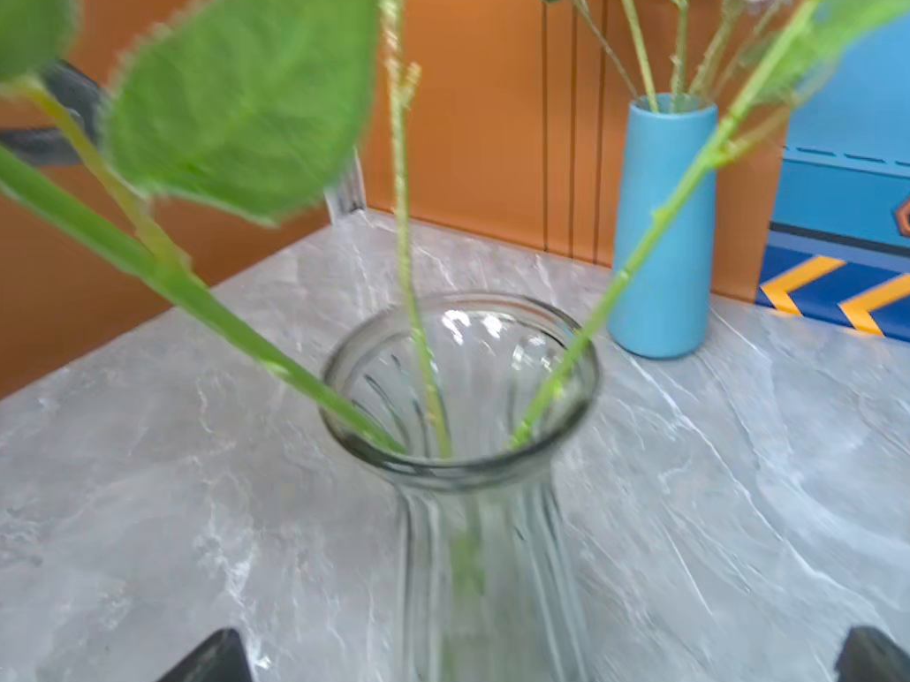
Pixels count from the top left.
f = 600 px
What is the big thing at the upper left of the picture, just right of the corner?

It's a broad green leaf.

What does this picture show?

It shows a clear glass vase holding green stems on a grey marbled surface, with a blue vase of stems behind it.

Can you tell how far the vase at x=487, y=585 is from the camera? Roughly is fine.

Approximately 9 in.

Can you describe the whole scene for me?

A clear ribbed glass vase with three green stems stands on a grey surface with white marble-like veins. Behind it is a smooth blue vase holding more stems, in front of orange-brown panels and a blue area with yellow chevrons. Dark tips, likely the gripper's, poke in at the bottom corners.

